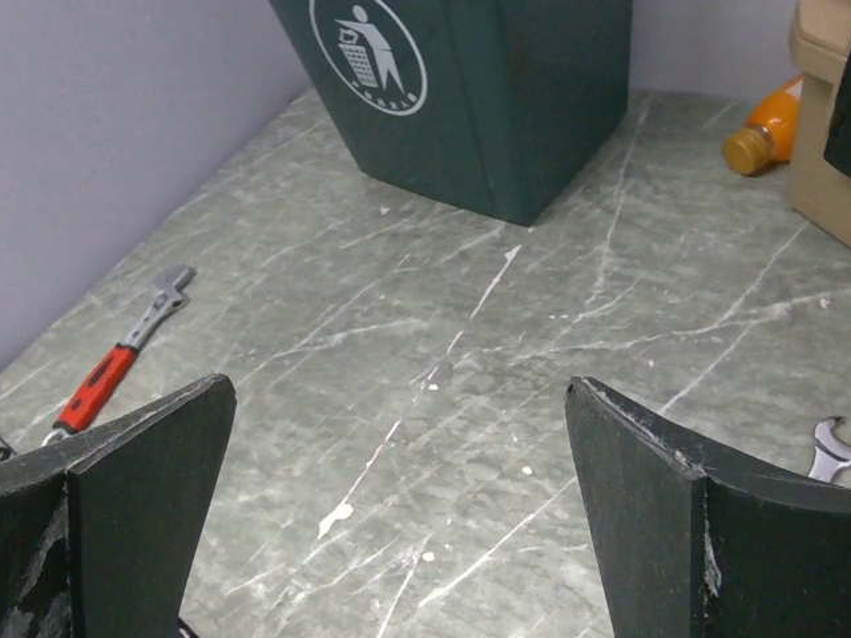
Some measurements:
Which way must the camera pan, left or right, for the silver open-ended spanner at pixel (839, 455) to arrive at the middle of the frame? Right
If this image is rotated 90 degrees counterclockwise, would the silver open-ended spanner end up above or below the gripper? Above
